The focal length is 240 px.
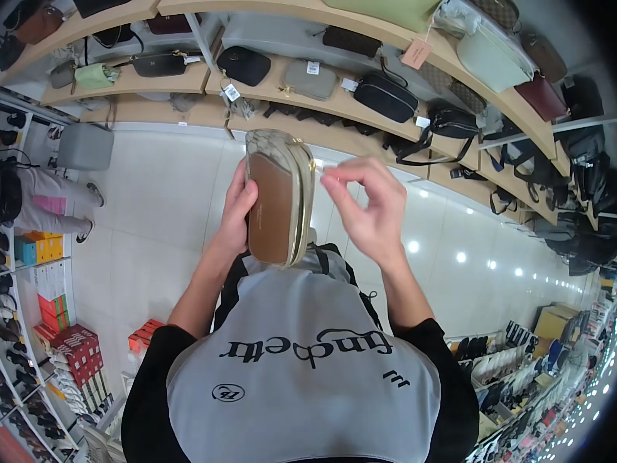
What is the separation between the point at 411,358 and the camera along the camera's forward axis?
242 mm

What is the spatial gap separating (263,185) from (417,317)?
32.5cm

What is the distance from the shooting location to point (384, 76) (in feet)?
2.264

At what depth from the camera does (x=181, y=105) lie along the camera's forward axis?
0.976 metres

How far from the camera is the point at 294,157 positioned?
0.851ft

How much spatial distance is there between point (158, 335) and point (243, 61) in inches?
33.70

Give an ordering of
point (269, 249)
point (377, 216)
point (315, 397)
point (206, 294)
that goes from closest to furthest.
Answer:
point (315, 397) < point (377, 216) < point (269, 249) < point (206, 294)

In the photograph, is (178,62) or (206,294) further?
(178,62)

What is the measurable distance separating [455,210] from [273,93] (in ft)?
5.985

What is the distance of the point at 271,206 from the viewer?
29.1 cm

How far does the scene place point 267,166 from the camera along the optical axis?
271 millimetres

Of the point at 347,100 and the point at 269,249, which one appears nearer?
the point at 269,249

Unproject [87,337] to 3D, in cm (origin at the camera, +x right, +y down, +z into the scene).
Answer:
(-174.9, 88.7, 112.8)

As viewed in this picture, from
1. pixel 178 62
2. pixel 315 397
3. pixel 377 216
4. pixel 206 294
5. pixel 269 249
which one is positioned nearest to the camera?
pixel 315 397

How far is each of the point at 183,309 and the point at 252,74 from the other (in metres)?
0.761

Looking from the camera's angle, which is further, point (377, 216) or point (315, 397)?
point (377, 216)

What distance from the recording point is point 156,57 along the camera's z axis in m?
0.533

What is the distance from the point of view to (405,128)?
797 millimetres

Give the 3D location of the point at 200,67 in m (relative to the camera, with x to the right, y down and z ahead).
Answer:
(-0.388, -0.626, 0.668)

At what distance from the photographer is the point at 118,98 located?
952mm

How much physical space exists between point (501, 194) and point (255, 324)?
1.919 m

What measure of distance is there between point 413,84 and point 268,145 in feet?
2.603

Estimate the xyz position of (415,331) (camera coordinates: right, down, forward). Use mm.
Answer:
(201, 180, 375)
